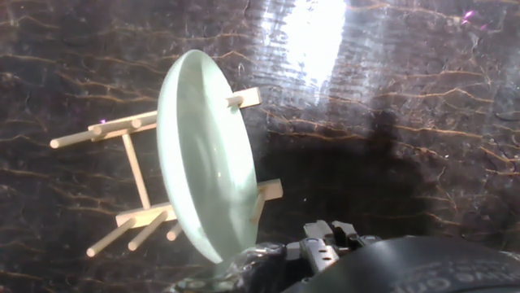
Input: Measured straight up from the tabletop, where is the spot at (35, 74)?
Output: ~0 millimeters.
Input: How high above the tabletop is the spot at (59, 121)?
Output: ~0 millimeters.
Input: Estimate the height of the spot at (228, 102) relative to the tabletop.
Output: ~37 millimeters.
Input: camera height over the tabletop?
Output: ~440 millimeters.
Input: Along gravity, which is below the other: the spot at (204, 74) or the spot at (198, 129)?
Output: The spot at (204, 74).
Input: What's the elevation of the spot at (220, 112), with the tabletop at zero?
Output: ~50 millimeters.
